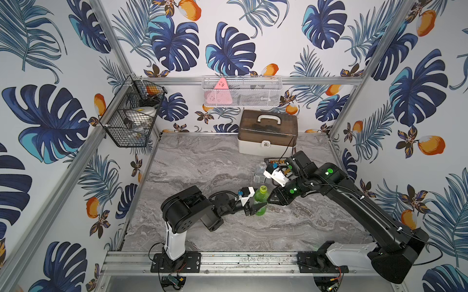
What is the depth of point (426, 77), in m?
0.647
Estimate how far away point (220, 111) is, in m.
1.148
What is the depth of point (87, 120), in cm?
67.8
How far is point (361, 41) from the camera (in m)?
0.822
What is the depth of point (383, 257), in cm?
42.4
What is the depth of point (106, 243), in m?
0.780
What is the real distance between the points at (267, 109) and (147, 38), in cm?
71.4
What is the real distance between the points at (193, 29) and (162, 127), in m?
0.664
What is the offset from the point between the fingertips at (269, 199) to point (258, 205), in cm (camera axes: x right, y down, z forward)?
-3.6, 3.8, 5.4
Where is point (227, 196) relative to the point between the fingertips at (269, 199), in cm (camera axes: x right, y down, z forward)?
-16.3, -0.9, 0.5
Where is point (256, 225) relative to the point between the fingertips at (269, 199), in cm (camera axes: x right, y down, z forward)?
-3.5, 16.1, 15.7
